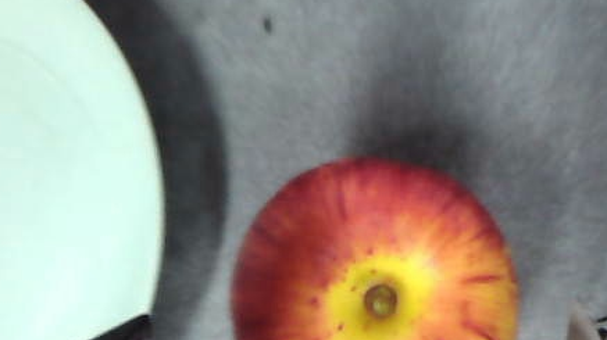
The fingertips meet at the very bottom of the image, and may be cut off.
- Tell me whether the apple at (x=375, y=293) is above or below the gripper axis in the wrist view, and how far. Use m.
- up 0.005 m
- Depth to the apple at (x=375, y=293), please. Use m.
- approximately 0.139 m
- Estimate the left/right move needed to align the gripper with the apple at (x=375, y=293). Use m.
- right 0.002 m
